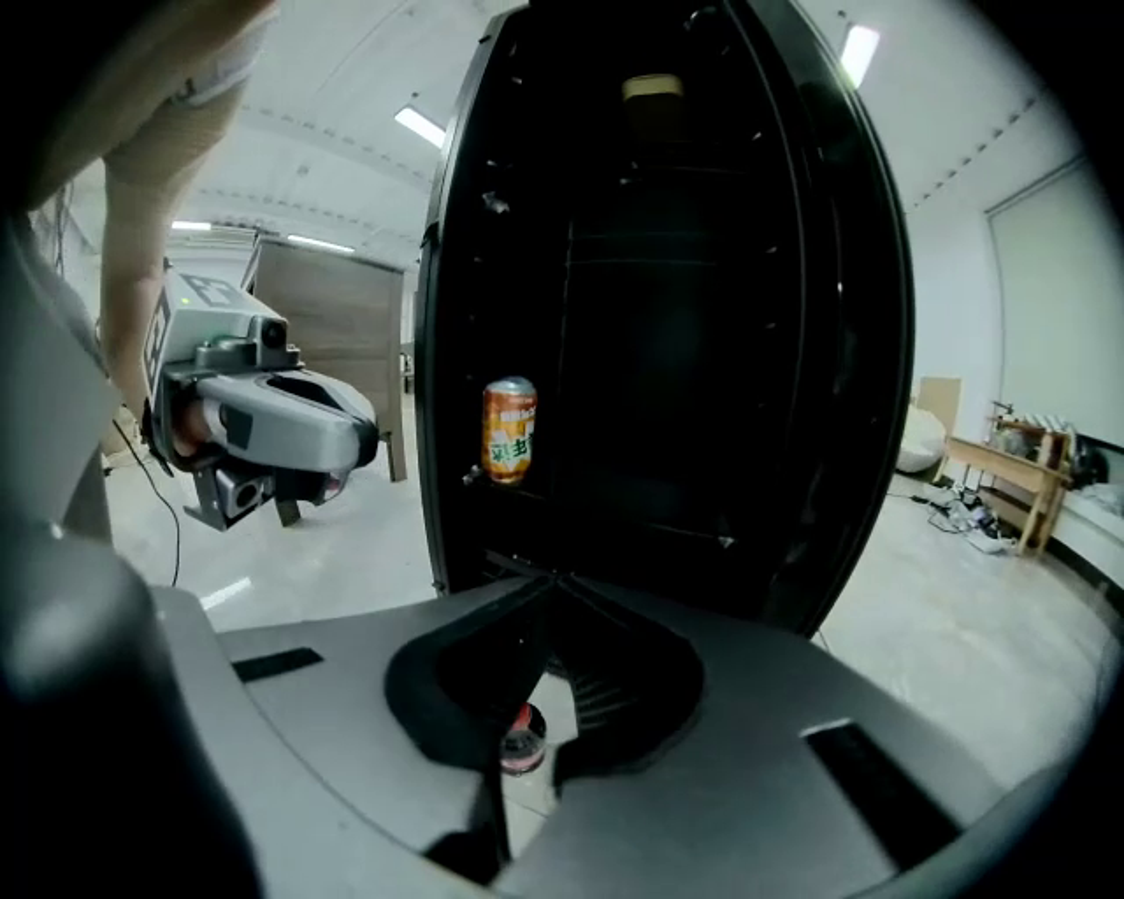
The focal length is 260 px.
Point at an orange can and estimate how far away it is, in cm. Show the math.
Pixel: (508, 432)
Endpoints: (504, 485), (511, 376)
Span in the image = sqrt((511 - 504)^2 + (485 - 376)^2) = 109 px
Real span ≈ 12.4 cm
Distance = focal length * real span / span in the image = 260 * 12.4 / 109 = 29.6 cm
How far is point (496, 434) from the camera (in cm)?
28.5
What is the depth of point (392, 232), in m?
3.294
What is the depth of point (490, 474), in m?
0.305
